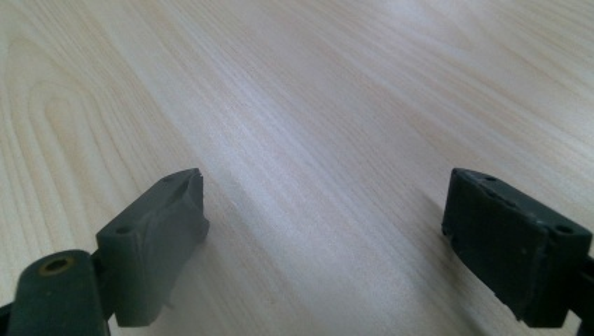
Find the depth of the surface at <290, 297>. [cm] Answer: 9.3 cm
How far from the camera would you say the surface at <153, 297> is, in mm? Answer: 66 mm
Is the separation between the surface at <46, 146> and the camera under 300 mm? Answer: yes
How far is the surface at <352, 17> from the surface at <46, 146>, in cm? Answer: 15.0 cm
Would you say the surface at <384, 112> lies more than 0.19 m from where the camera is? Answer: no
